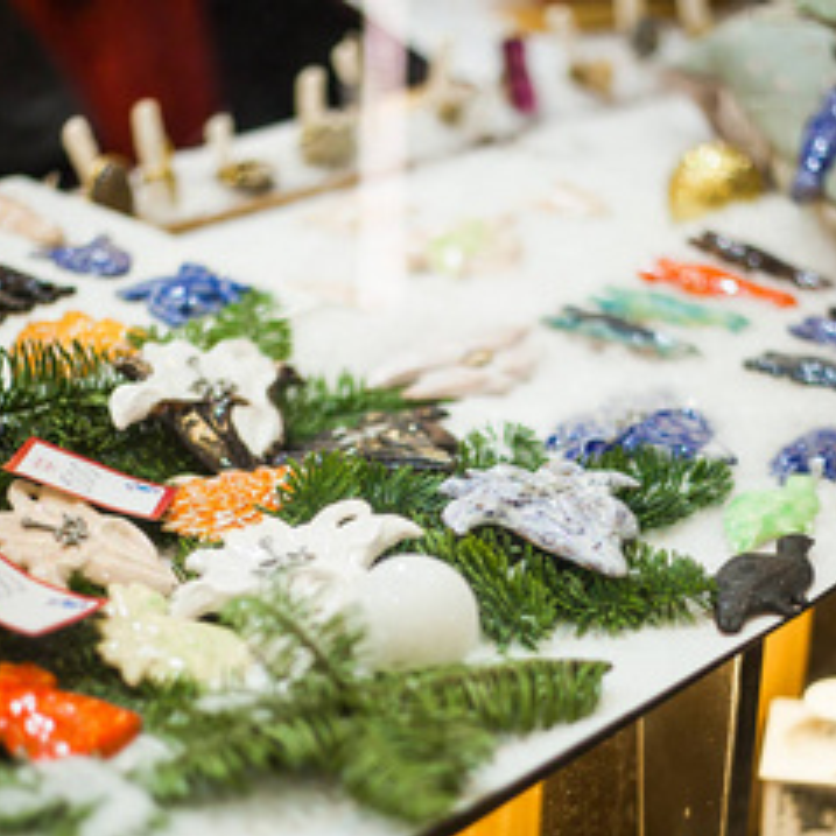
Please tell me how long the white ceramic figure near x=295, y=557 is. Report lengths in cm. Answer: 8.5 centimetres
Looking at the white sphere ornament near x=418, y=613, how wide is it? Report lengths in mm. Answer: 42 millimetres
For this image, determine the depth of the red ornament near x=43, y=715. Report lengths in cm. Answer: 75.1 centimetres
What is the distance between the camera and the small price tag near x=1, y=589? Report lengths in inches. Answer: 31.1 inches
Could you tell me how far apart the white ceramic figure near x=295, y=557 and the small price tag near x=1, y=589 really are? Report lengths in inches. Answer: 4.1 inches
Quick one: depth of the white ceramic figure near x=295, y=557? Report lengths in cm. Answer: 83.7 centimetres
